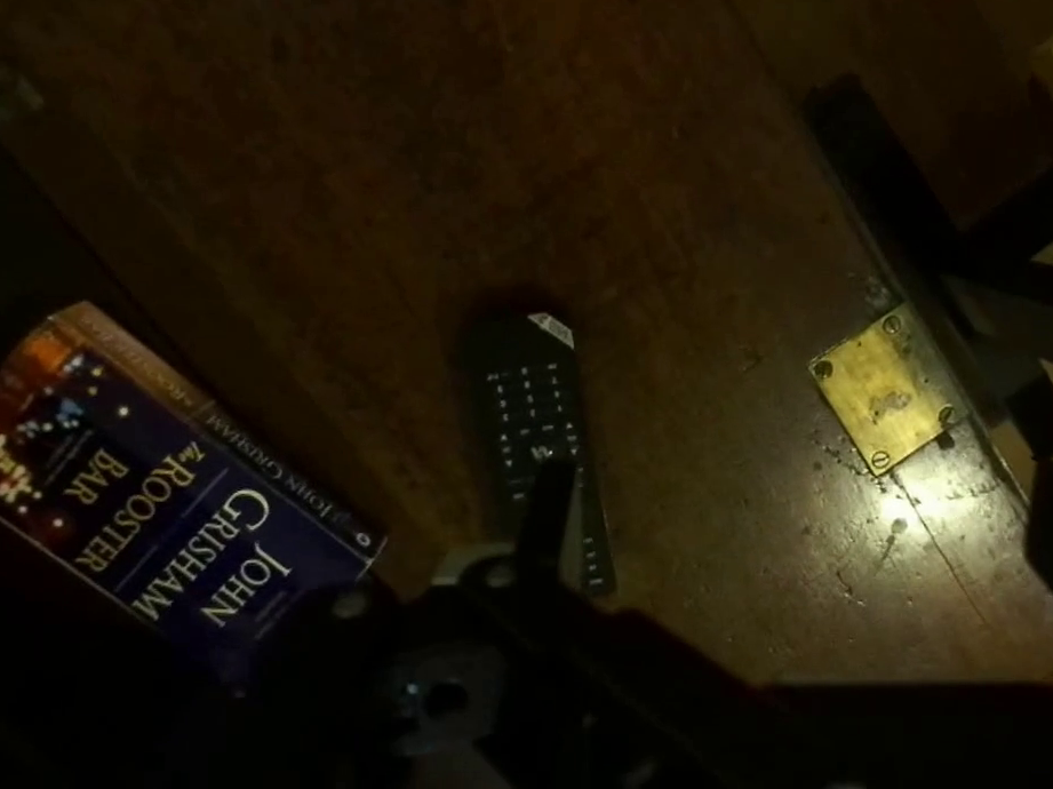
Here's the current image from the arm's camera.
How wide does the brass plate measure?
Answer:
66 millimeters.
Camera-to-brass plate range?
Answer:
473 millimeters.
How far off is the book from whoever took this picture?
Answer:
417 millimeters.
